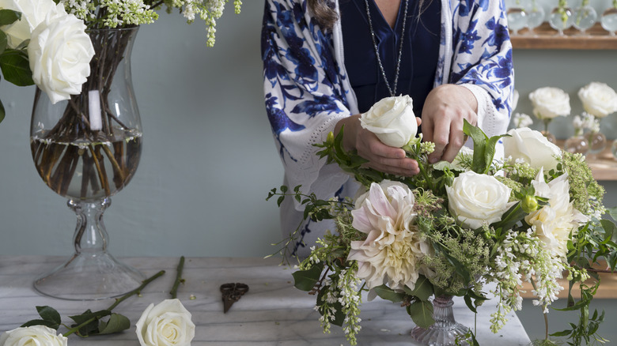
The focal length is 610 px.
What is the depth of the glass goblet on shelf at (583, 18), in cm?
175.7
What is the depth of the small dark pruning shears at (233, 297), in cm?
92.7
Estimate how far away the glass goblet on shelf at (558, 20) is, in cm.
175.9
